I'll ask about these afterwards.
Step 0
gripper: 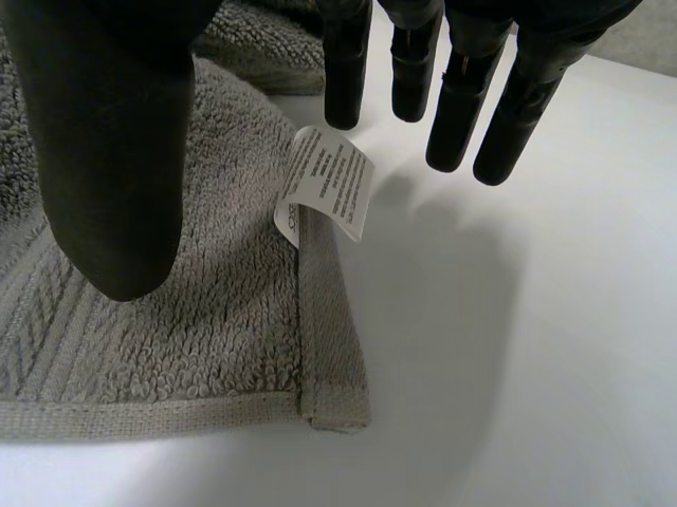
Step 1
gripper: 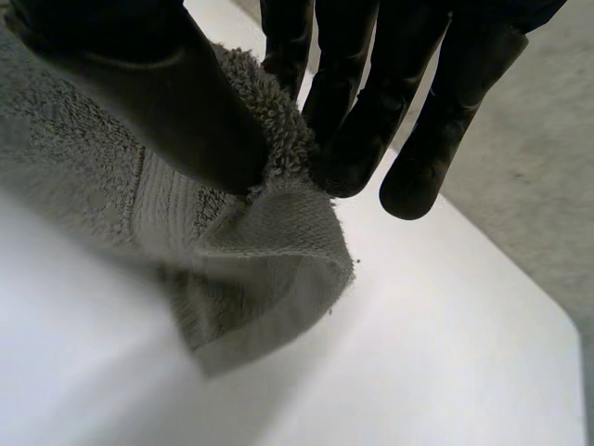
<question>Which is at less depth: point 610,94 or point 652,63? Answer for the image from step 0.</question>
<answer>Point 610,94</answer>
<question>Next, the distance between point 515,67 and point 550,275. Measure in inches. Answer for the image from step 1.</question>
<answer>13.5 inches</answer>
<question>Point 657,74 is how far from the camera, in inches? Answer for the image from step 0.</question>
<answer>19.8 inches</answer>
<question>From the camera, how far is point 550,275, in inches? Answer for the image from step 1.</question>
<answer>23.9 inches</answer>
